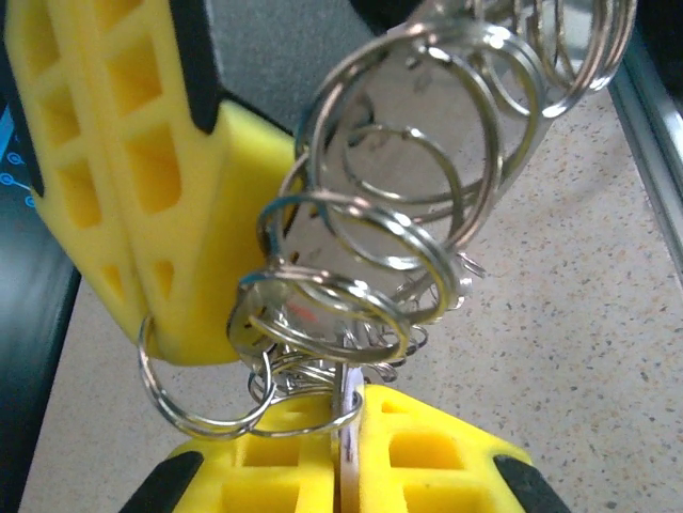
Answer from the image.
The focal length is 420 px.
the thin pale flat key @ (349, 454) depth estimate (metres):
0.064
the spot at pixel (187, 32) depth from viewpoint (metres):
0.045
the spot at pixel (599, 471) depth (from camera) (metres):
0.234
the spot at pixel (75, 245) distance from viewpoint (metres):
0.066
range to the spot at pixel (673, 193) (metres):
0.267
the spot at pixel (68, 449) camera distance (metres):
0.497
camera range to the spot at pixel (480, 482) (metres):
0.056
